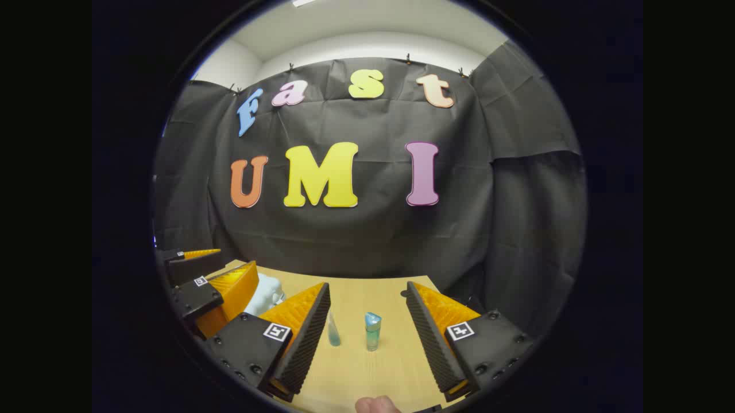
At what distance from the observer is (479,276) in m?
0.808

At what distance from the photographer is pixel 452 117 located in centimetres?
68.8

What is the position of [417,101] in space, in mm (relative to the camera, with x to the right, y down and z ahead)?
(253, -660, 691)

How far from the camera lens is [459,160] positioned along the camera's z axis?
2.406 feet

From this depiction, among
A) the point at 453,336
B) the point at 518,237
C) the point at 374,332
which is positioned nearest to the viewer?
the point at 453,336

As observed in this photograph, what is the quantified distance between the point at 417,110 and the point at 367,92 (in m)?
0.260

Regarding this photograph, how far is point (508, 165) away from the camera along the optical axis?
62.8cm

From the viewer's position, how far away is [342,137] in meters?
0.730

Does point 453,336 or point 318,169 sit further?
point 318,169

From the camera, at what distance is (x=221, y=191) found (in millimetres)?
808

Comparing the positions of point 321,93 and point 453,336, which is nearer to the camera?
point 453,336

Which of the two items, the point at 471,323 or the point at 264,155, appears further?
the point at 264,155

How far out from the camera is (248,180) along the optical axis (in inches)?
31.34

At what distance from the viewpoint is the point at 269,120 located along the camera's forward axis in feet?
2.437

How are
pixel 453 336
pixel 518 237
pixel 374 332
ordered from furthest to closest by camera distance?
pixel 518 237 > pixel 374 332 > pixel 453 336

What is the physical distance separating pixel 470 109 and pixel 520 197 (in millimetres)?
564

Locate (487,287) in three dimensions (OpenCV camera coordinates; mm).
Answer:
(622, 361, 747)

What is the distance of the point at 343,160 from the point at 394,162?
0.212 meters

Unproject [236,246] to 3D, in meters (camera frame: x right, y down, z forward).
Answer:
(-0.690, 0.138, 0.842)

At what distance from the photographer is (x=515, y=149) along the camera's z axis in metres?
0.563

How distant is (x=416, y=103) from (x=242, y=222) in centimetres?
108.3

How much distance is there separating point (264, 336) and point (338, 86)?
1045 mm

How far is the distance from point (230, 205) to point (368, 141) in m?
0.784
